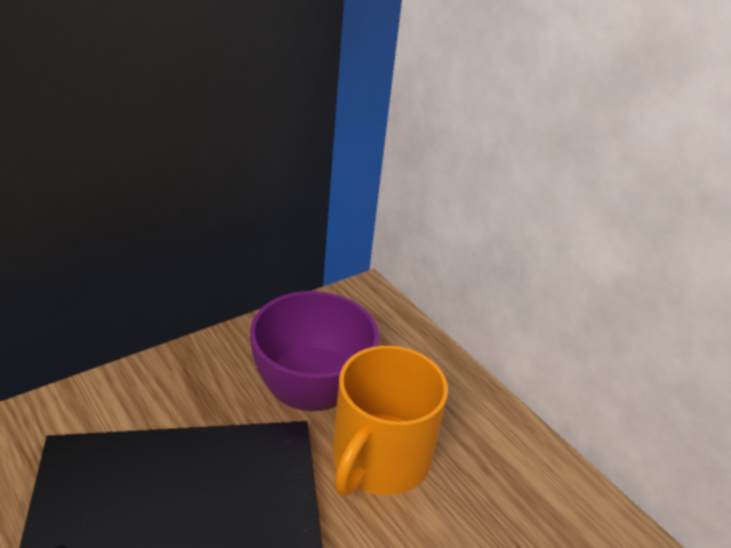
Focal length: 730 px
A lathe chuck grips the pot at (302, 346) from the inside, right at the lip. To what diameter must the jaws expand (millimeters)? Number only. 103
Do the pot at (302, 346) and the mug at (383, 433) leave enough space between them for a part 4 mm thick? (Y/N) Y.
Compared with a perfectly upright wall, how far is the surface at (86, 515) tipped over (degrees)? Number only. 90
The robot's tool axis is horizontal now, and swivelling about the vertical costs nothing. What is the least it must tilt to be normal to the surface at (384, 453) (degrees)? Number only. 0
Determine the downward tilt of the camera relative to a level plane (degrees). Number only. 37
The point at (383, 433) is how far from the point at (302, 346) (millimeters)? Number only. 184
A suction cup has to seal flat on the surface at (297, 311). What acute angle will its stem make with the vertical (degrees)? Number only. 81
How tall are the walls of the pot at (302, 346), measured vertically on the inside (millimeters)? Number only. 54
